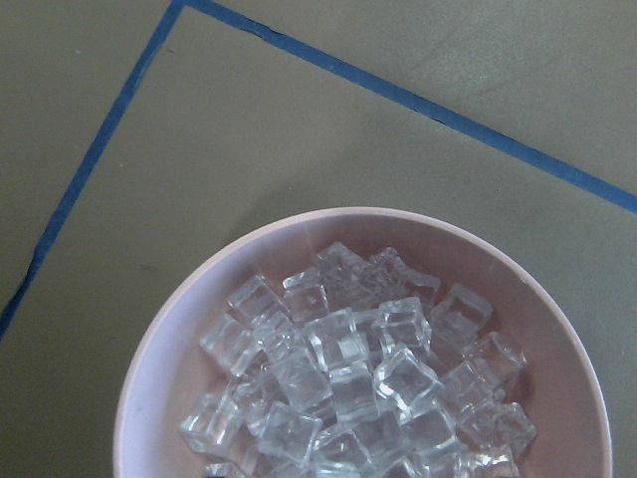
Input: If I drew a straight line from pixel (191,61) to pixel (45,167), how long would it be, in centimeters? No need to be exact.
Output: ~12 centimeters
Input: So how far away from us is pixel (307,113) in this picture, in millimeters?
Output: Maybe 302 millimeters.
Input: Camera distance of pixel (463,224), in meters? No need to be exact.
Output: Pixel (463,224) sits about 0.29 meters away.
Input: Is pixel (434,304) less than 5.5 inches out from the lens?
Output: No
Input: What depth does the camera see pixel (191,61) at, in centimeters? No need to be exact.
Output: Somewhere near 31 centimeters.
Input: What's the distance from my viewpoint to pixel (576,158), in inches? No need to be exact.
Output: Its depth is about 11 inches.
